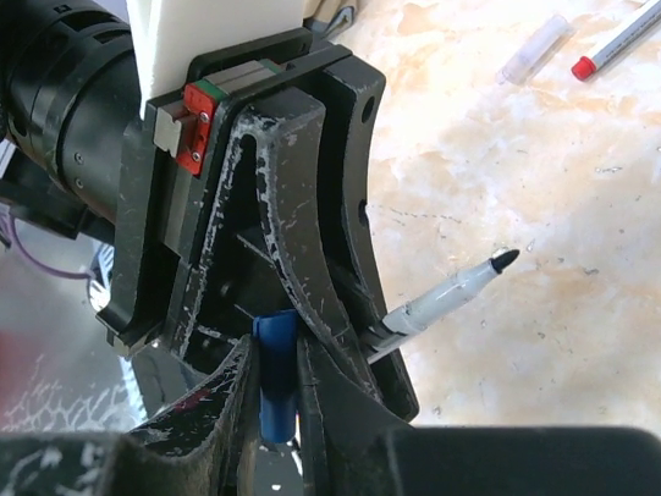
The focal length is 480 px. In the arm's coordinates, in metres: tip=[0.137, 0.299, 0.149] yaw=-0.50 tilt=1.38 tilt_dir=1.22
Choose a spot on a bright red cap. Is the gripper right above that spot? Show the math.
Bright red cap: at (584, 67)
Spot straight below the gripper: (444, 413)
Offset right in the image ≈ 0.107 m
Offset up in the image ≈ 0.165 m
Image right, in the arm's axes = (cos(yaw), sin(yaw)) = (cos(-0.50), sin(-0.50)) = (0.878, -0.479)
Image up, in the arm's axes = (-sin(yaw), cos(yaw)) = (0.479, 0.878)
Move = offset right × image right + offset up × image up = 0.107 × (0.878, -0.479) + 0.165 × (0.479, 0.878) = (0.173, 0.094) m
New position = tip + move = (0.137, 0.299) + (0.173, 0.094) = (0.310, 0.393) m
Distance to move = √(0.173² + 0.094²) = 0.197 m
Lined up (within 0.02 m)? 0.197 ≥ 0.02, so no
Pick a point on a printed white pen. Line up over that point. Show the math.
Printed white pen: at (411, 319)
Spot straight below the gripper: (444, 413)
Offset right in the image ≈ 0.040 m (measured in the arm's xy plane; from this camera angle, the point appears left of the landing spot)
Offset up in the image ≈ 0.001 m
Image right, in the arm's axes = (cos(yaw), sin(yaw)) = (cos(-0.50), sin(-0.50)) = (0.878, -0.479)
Image up, in the arm's axes = (-sin(yaw), cos(yaw)) = (0.479, 0.878)
Move = offset right × image right + offset up × image up = 0.040 × (0.878, -0.479) + 0.001 × (0.479, 0.878) = (0.036, -0.018) m
New position = tip + move = (0.137, 0.299) + (0.036, -0.018) = (0.173, 0.281) m
Distance to move = √(0.036² + (-0.018)²) = 0.040 m
Lined up before moving (within 0.02 m)? 0.040 ≥ 0.02, so no
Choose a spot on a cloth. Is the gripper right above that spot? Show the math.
Cloth: at (330, 1)
Spot straight below the gripper: (444, 413)
Offset right in the image ≈ -0.032 m
Offset up in the image ≈ 0.317 m
Image right, in the arm's axes = (cos(yaw), sin(yaw)) = (cos(-0.50), sin(-0.50)) = (0.878, -0.479)
Image up, in the arm's axes = (-sin(yaw), cos(yaw)) = (0.479, 0.878)
Move = offset right × image right + offset up × image up = -0.032 × (0.878, -0.479) + 0.317 × (0.479, 0.878) = (0.124, 0.294) m
New position = tip + move = (0.137, 0.299) + (0.124, 0.294) = (0.261, 0.593) m
Distance to move = √(0.124² + 0.294²) = 0.319 m
Lined up (within 0.02 m)? 0.319 ≥ 0.02, so no
